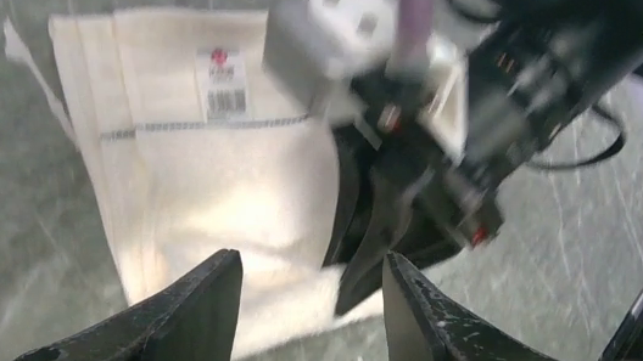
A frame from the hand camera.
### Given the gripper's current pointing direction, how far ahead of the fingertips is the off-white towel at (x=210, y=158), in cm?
The off-white towel: 12.4 cm.

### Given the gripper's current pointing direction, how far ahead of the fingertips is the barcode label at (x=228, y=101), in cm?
The barcode label at (x=228, y=101): 16.0 cm.

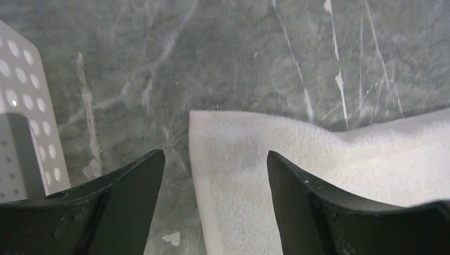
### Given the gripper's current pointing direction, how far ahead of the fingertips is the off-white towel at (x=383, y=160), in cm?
The off-white towel: 4.4 cm.

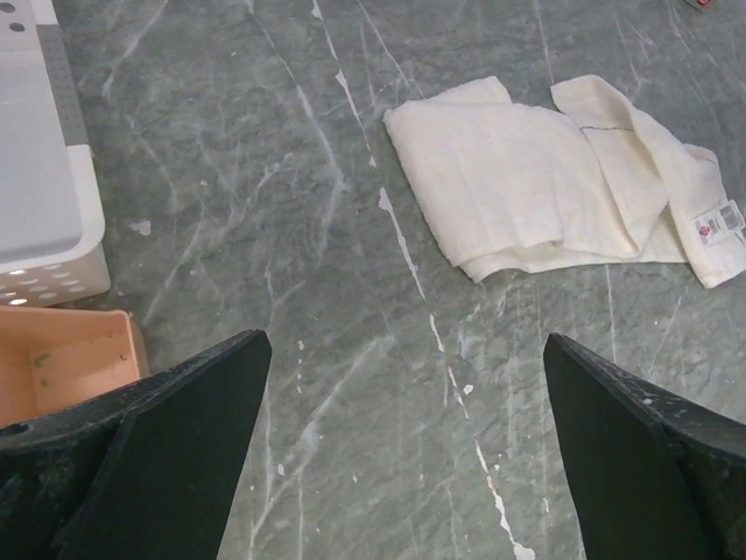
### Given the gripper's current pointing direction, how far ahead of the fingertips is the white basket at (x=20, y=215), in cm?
The white basket at (x=20, y=215): 15.3 cm.

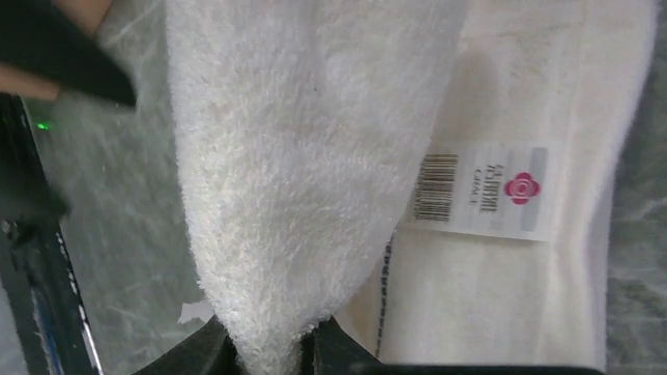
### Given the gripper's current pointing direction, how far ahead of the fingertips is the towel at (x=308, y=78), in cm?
The towel at (x=308, y=78): 2.0 cm.

